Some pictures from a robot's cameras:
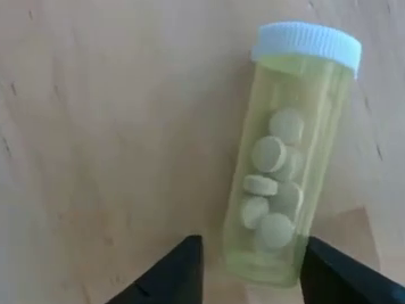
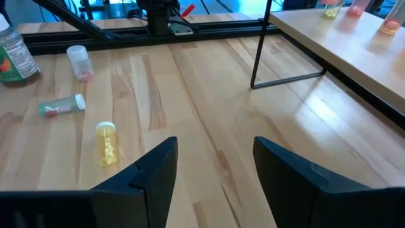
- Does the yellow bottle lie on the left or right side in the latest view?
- left
